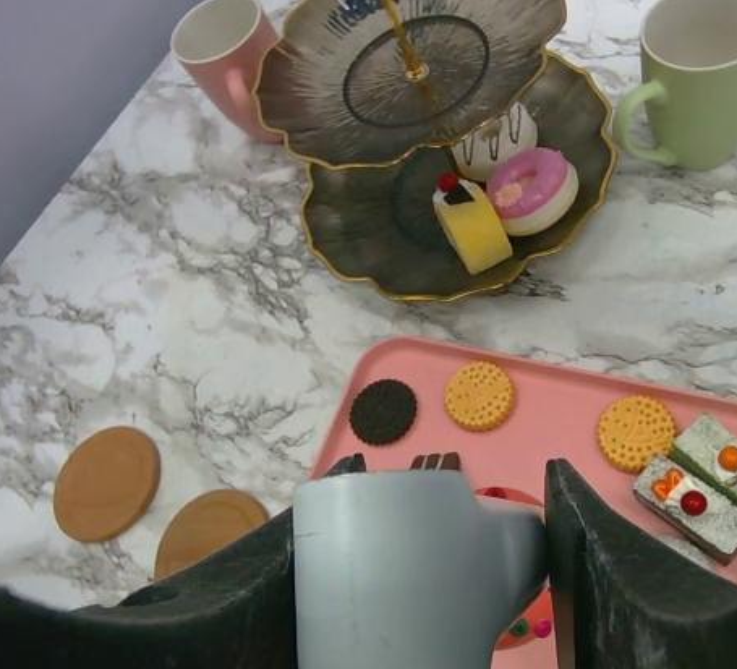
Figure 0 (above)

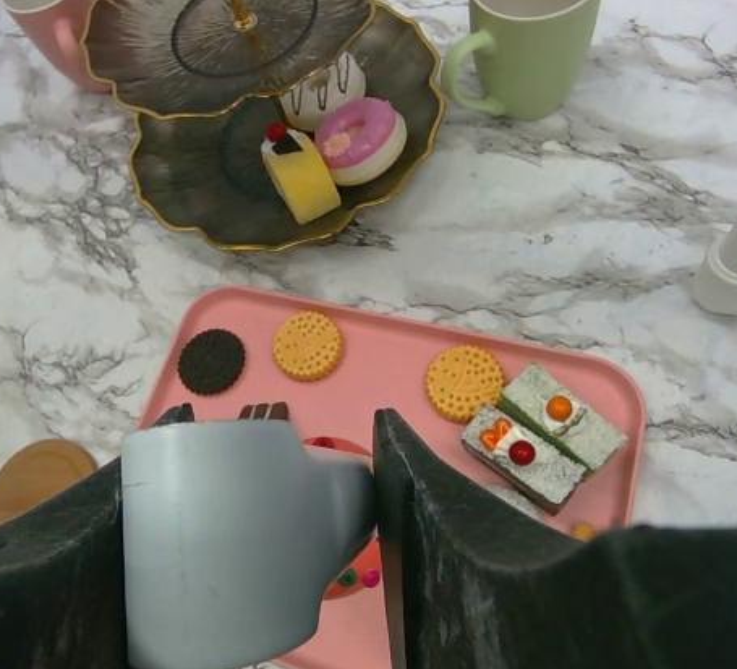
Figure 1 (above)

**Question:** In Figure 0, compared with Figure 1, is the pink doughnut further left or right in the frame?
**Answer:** right

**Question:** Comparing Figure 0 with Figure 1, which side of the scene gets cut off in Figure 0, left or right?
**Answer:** right

